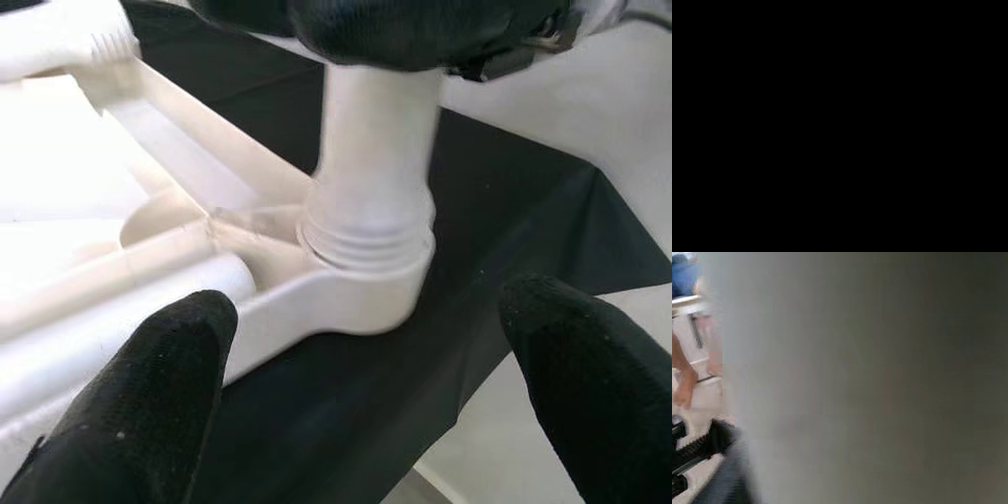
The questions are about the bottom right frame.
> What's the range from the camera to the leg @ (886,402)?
approximately 4.7 cm
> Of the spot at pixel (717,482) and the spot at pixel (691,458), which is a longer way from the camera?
the spot at pixel (691,458)
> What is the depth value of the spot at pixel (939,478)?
approximately 5.1 cm
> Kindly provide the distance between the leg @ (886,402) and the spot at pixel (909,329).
approximately 1.1 cm
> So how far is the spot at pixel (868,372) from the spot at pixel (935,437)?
approximately 1.4 cm
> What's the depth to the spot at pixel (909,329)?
approximately 4.4 cm
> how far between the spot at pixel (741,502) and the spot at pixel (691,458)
approximately 13.1 cm
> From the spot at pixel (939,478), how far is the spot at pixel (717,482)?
approximately 4.3 cm
